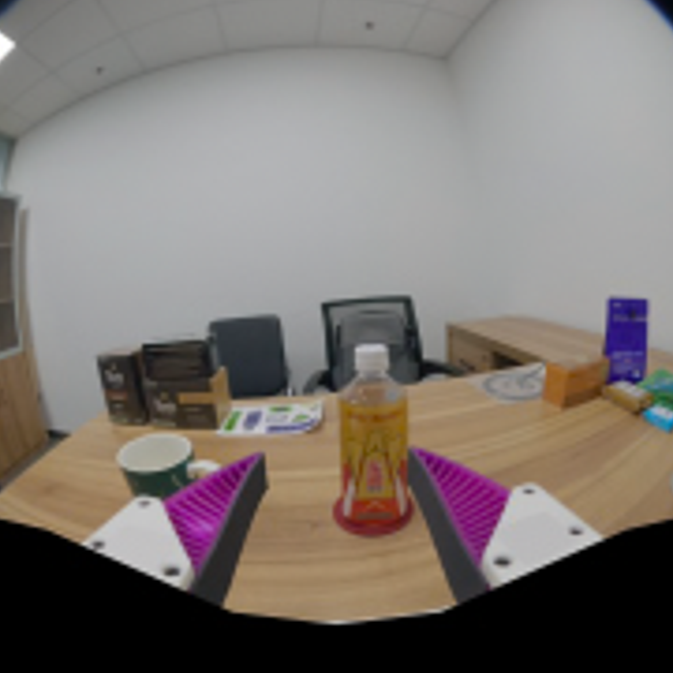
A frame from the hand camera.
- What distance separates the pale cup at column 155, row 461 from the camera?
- Around 1.0 feet.
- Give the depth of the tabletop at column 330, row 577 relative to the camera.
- Around 0.8 feet.
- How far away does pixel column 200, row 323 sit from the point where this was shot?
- Around 5.5 feet.
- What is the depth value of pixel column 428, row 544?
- Around 0.9 feet.
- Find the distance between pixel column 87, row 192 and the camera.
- Around 4.6 feet.
